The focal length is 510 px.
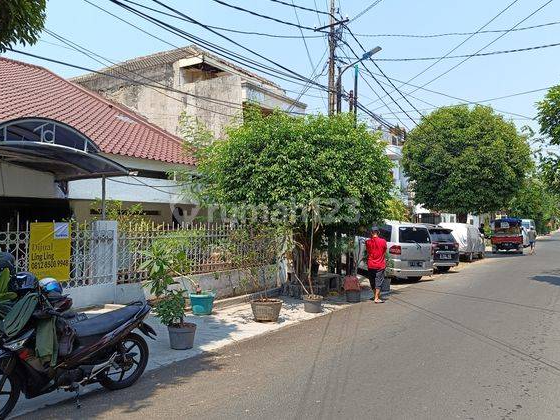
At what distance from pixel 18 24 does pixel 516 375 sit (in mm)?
6953

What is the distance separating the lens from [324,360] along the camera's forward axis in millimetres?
6563

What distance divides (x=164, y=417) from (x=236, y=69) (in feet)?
68.8

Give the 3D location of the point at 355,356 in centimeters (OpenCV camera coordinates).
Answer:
(100, 194, 676)

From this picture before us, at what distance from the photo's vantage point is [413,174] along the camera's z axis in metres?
29.1

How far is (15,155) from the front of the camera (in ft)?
30.6

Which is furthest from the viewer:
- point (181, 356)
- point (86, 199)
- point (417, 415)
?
point (86, 199)

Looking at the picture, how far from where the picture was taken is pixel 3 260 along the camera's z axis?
5128mm

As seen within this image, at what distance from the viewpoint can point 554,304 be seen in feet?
37.9

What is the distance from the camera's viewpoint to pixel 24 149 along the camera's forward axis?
335 inches

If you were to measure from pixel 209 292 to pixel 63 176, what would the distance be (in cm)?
423

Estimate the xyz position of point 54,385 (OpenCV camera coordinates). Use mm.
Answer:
(-2169, 1687, 4812)

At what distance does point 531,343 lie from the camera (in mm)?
7658

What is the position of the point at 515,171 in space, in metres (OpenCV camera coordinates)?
(12.64, -2.07, 27.62)

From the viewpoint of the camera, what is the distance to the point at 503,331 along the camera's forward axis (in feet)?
27.7

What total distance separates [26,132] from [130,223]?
2821 millimetres

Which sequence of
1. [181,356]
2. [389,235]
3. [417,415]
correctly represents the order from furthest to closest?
[389,235]
[181,356]
[417,415]

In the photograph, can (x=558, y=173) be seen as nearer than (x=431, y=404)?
No

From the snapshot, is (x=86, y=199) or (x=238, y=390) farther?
(x=86, y=199)

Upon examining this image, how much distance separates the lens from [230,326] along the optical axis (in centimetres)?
885

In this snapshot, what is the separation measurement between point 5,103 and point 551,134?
1515cm

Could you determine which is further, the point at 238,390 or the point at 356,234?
the point at 356,234

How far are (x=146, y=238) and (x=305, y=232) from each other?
3.72 metres
